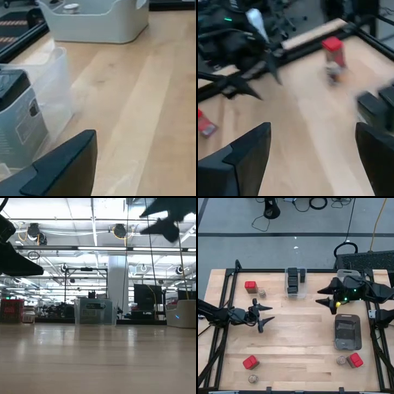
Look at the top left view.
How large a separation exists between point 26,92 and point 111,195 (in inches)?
4.71

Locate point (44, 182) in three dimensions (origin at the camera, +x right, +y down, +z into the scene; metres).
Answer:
(-0.013, 0.020, 0.068)

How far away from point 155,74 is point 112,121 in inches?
4.55

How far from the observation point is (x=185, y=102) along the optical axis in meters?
0.331

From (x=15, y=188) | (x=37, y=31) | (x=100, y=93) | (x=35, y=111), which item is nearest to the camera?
(x=15, y=188)

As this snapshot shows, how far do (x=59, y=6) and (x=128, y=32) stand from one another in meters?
0.190

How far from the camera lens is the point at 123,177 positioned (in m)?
0.255

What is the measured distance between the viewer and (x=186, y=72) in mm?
388

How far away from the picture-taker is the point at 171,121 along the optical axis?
30.7 cm

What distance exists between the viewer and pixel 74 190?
0.266 ft

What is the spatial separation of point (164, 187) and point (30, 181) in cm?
19.3

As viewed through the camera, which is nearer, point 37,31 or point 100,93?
point 100,93

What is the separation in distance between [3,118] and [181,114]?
0.621ft

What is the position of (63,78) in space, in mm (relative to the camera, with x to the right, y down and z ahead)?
(-39, -23, 325)

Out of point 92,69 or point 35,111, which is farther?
point 92,69

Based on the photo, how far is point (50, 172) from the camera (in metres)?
0.072

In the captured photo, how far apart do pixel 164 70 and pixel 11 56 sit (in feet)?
0.970

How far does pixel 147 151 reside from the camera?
0.277 m

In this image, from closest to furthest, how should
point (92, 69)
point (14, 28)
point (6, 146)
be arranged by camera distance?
point (6, 146)
point (92, 69)
point (14, 28)

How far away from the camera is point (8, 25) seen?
361.0cm

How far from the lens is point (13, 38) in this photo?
318.2 cm

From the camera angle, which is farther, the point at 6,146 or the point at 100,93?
the point at 100,93

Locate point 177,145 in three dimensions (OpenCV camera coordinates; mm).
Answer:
(81, 48, 275)
